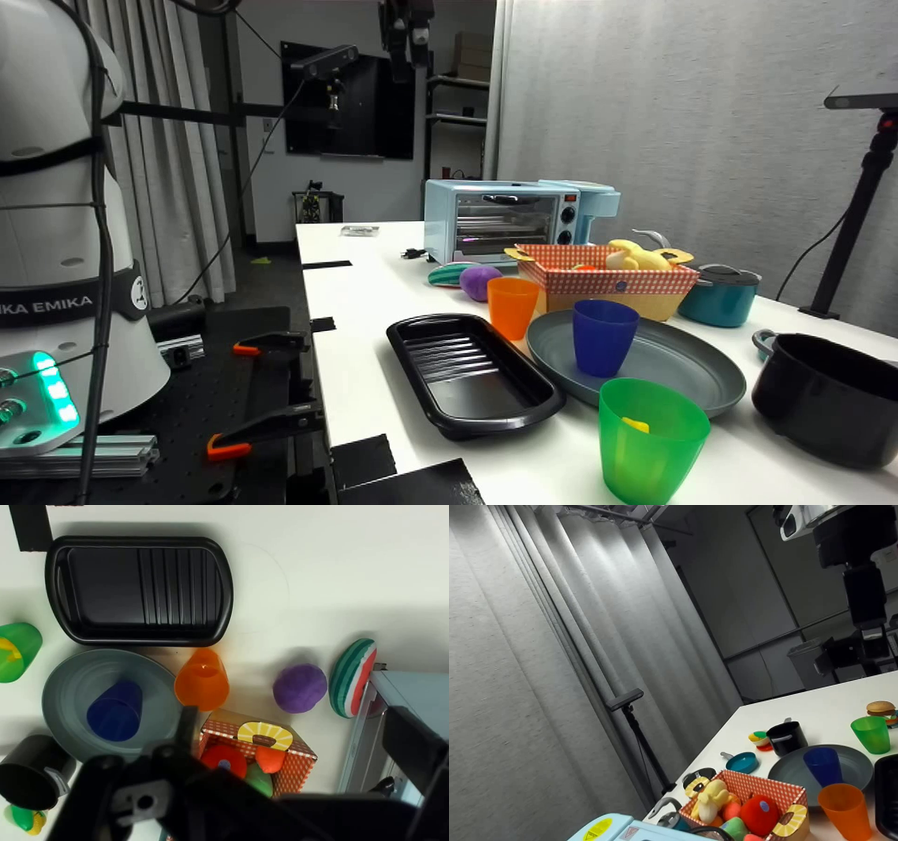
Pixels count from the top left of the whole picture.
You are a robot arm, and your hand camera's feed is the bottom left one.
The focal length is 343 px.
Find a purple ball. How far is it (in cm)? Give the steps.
Pixel: (300, 688)
Endpoints: (279, 707), (319, 667)
Size in the image = √((319 − 279)² + (707 − 667)²) = 57 px
Real size ≈ 8.3 cm
Depth = focal length × real size ÷ size in the image = 343 × 8.3 ÷ 57 = 49.9 cm
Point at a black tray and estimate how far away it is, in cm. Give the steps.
Pixel: (110, 584)
Endpoints: (46, 590), (233, 592)
Size in the image = √((233 − 46)² + (592 − 590)²) = 187 px
Real size ≈ 25.7 cm
Depth = focal length × real size ÷ size in the image = 343 × 25.7 ÷ 187 = 47.1 cm
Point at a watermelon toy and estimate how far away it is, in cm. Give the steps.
Pixel: (350, 677)
Endpoints: (337, 713), (362, 638)
Size in the image = √((362 − 337)² + (713 − 638)²) = 79 px
Real size ≈ 12.3 cm
Depth = focal length × real size ÷ size in the image = 343 × 12.3 ÷ 79 = 53.4 cm
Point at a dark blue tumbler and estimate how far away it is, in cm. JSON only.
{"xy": [115, 712], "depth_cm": 48.9}
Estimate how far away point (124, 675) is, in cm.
56.4
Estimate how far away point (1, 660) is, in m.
0.515
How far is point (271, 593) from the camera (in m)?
0.497
